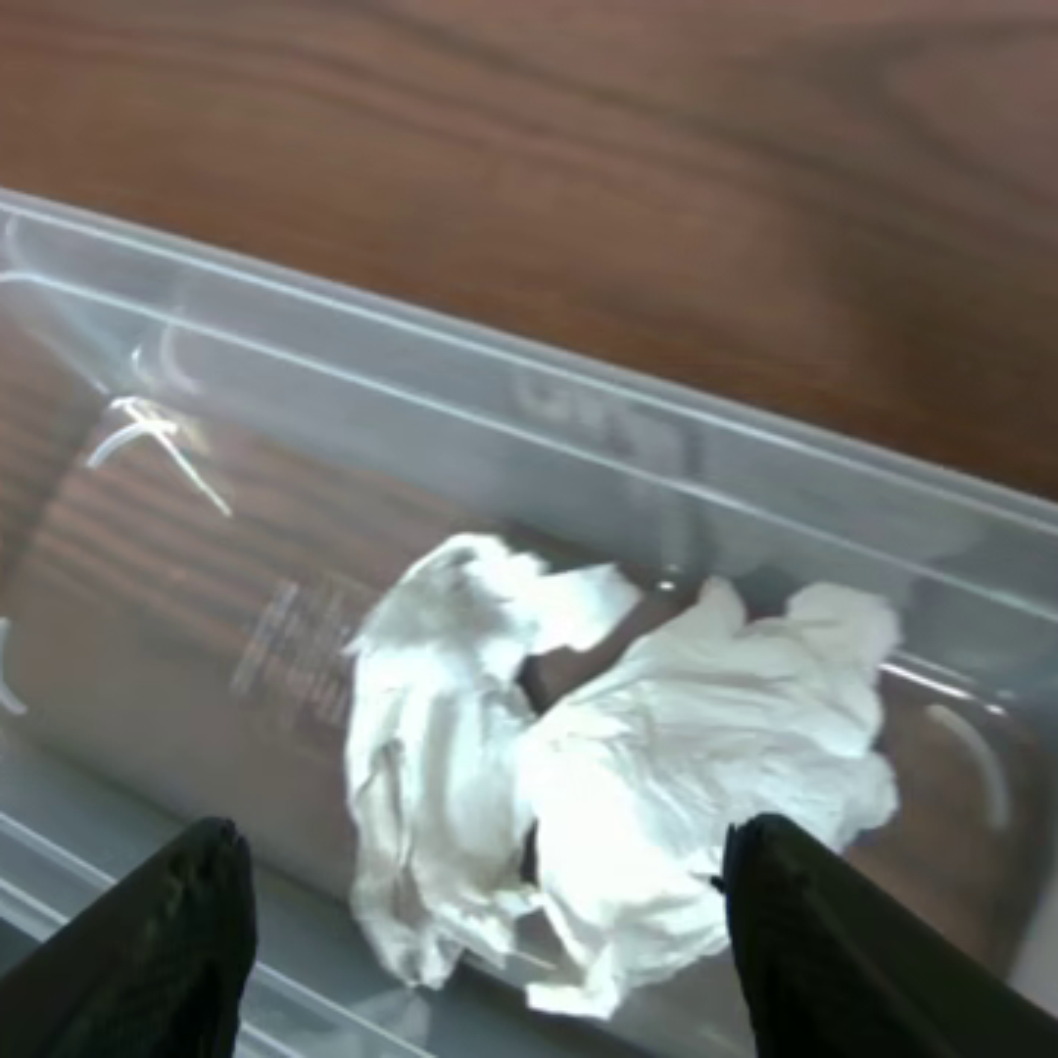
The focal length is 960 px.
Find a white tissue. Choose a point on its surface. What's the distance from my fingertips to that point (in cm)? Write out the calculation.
Where the fingertips would meet: at (470, 869), depth ~ 9.5 cm
White tissue: at (718, 733), depth ~ 22.4 cm
Forward = object depth - fingertip depth = 22.4 - 9.5 = 12.9 cm
Right of the fingertips ~ 5.7 cm
Down from the fingertips ~ 1.4 cm
Total distance = sqrt(forward**2 + right**2 + down**2) = sqrt(12.9**2 + 5.7**2 + 1.4**2) = 14.2 cm
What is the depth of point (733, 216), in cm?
29.8
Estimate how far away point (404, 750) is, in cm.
22.4
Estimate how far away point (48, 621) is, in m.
0.29
